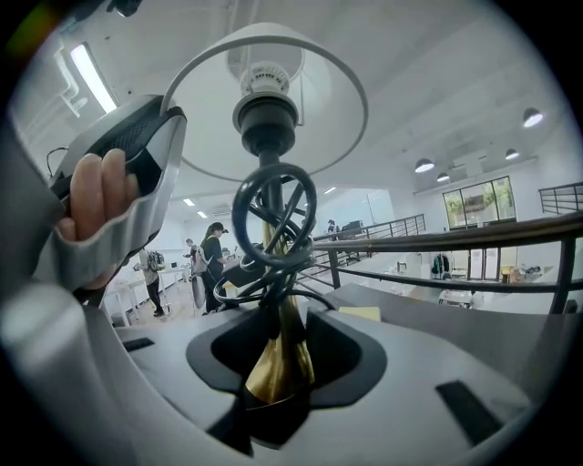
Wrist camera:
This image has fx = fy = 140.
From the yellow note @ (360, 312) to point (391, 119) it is 13 ft.
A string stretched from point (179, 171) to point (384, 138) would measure 16 ft.
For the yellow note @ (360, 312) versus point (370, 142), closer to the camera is the yellow note @ (360, 312).
